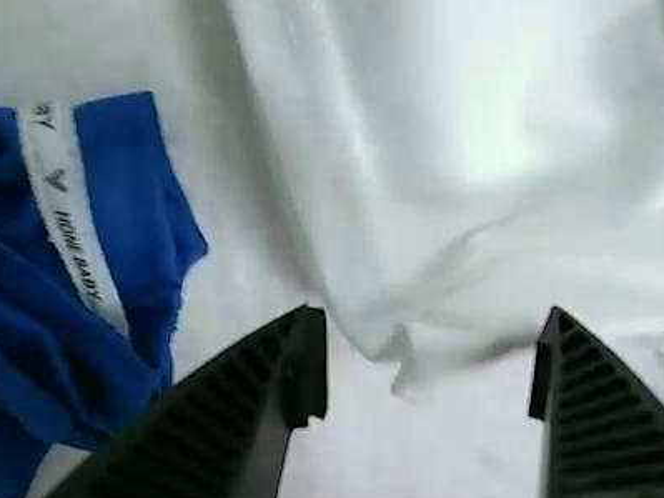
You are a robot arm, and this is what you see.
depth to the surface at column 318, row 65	16 centimetres
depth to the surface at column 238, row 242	19 centimetres
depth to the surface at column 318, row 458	22 centimetres
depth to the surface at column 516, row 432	22 centimetres
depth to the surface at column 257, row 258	20 centimetres
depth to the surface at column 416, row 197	17 centimetres
